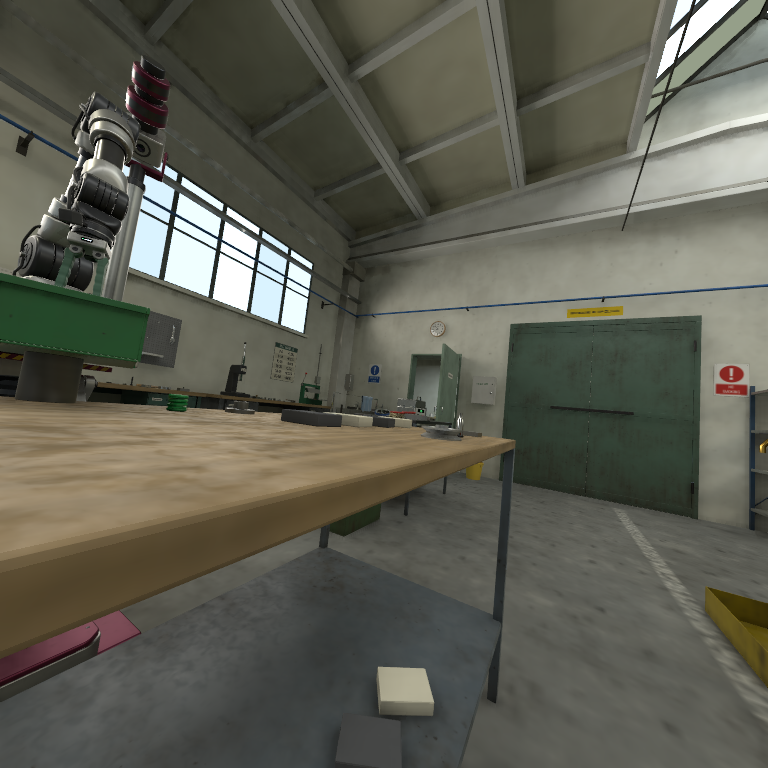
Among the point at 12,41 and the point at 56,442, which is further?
the point at 12,41

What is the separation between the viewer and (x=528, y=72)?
3.67 m

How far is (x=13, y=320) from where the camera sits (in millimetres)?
455

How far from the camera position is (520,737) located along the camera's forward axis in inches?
35.34

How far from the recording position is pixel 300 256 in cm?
558.2

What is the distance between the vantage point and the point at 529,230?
490.6 cm

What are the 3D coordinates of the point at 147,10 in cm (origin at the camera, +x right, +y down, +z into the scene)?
(-248.9, -393.1, 323.3)

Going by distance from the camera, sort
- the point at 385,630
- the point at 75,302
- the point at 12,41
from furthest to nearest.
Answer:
the point at 12,41 > the point at 385,630 > the point at 75,302

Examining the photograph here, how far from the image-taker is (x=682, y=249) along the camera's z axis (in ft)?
13.82

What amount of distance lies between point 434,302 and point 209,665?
5845mm

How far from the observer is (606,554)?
2.35 meters

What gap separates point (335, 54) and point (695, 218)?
5061mm

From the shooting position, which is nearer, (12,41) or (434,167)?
(12,41)

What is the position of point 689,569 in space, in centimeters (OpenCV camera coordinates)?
(222.5, 135.1, 223.7)

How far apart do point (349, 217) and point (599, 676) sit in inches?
279.51

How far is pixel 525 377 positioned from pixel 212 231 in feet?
16.64

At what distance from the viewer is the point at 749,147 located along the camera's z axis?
3.83 metres

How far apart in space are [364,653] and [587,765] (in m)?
0.69

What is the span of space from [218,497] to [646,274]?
232.95 inches

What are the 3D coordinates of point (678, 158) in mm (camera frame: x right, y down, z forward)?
(3992, -3057, 4163)

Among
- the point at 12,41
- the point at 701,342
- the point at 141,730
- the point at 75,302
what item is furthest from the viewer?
the point at 701,342

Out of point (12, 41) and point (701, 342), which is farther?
point (701, 342)

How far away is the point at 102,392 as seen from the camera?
3223 millimetres
